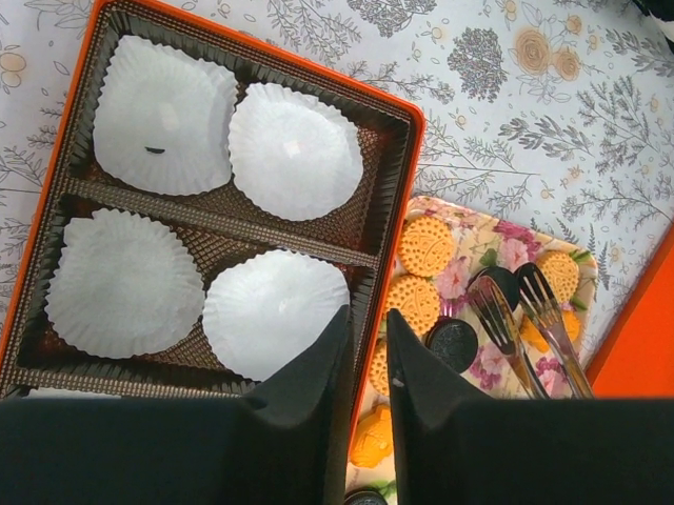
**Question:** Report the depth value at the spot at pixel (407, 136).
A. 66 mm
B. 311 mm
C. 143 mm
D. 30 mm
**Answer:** B. 311 mm

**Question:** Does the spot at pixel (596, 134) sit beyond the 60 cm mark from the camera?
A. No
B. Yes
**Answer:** A. No

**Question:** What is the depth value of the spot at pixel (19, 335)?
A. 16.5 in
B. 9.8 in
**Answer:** B. 9.8 in

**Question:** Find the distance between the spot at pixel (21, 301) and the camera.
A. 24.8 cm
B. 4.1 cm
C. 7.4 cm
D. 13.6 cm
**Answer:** A. 24.8 cm

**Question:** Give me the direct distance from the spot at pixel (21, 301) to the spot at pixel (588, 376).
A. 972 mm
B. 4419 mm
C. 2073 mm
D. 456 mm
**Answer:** D. 456 mm

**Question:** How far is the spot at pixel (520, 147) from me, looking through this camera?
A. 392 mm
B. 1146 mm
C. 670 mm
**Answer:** A. 392 mm

